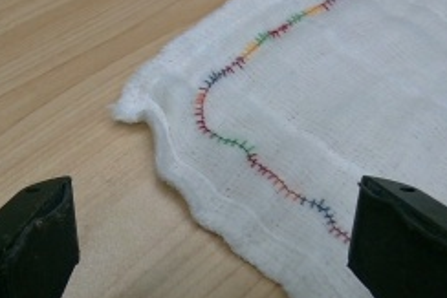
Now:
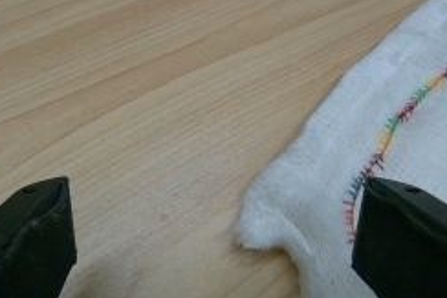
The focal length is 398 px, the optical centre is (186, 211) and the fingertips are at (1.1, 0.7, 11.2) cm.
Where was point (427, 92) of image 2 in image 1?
[303, 16]
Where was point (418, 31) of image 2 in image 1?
out of view
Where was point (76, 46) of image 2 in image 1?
[24, 43]
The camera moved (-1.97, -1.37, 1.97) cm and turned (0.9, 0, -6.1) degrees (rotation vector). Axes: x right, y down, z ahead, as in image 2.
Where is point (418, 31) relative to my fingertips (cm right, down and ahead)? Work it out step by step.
In image 1: out of view, so can't triangulate
Depth: about 17.1 cm
Right of the camera = (x - centre x) * depth / focal length = (418 - 186) * 17.1 / 398 = 10.0 cm
Down from the camera = (y - centre y) * depth / focal length = (31 - 211) * 17.1 / 398 = -7.7 cm
From the fingertips = (right, down, depth) - fingertips = (10.0, -7.7, 17.1) - (1.1, 0.7, 11.2) = (8.9, -8.4, 5.9) cm
Between the fingers? no
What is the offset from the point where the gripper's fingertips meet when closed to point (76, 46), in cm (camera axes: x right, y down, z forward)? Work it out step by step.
In image 1: (24, 43)
Lens distortion: small
Without the rotation = (24, 43) rotated by (-0.9, 0, 6.1) degrees = (43, 34)
Parallax in x = 43 - 76 = -33 px
Pixels from centre = 43 - 186 = -143 px
Depth = (focal length * move right - pixels from centre * move ahead) / parallax = (398 * (-1.97) - (-143) * 1.97) / (-33) = (-784.06 - (-281.71)) / (-33) = -502.35 / (-33) = 15.2 cm
Right of the camera = (x - centre x) * depth / focal length = (76 - 186) * 15.2 / 398 = -4.2 cm
Down from the camera = (y - centre y) * depth / focal length = (46 - 211) * 15.2 / 398 = -6.3 cm
From the fingertips = (right, down, depth) - fingertips = (-4.2, -6.3, 15.2) - (1.1, 0.7, 11.2) = (-5.3, -7.0, 4.0) cm
Between the fingers? no
